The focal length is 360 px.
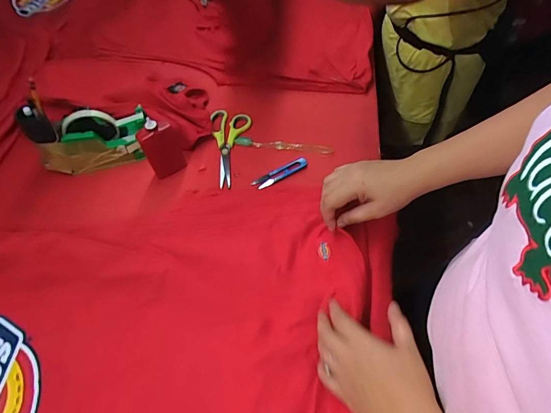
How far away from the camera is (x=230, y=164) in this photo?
0.643 m

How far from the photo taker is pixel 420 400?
0.338 metres

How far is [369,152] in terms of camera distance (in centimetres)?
65.4

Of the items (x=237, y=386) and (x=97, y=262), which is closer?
(x=237, y=386)

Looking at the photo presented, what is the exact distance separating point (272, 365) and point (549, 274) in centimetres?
33.9

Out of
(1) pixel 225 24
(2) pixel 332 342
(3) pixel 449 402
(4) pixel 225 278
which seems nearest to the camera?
(3) pixel 449 402

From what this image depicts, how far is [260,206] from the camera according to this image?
0.578 metres

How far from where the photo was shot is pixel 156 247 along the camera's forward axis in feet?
1.755

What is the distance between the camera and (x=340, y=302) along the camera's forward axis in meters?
0.475

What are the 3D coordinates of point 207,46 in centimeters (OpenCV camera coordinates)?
(-15.9, -37.8, 85.1)

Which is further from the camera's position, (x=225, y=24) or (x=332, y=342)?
(x=225, y=24)

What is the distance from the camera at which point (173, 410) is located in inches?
16.94

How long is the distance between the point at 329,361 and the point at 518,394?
0.688 ft

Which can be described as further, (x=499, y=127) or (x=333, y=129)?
(x=333, y=129)

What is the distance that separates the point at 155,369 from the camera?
45.5cm

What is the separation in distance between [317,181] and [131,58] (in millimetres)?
522

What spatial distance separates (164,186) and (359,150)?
356 millimetres

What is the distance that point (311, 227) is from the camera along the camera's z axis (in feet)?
1.792

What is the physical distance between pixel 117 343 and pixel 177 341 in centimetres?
8.1

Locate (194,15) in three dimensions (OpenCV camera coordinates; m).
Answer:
(-0.196, -0.469, 0.884)

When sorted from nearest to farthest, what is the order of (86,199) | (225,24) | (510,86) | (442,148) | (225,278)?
(442,148) → (225,278) → (86,199) → (225,24) → (510,86)

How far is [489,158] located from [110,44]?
0.811 metres

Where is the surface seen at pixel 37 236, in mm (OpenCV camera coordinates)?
(-321, 40, 502)
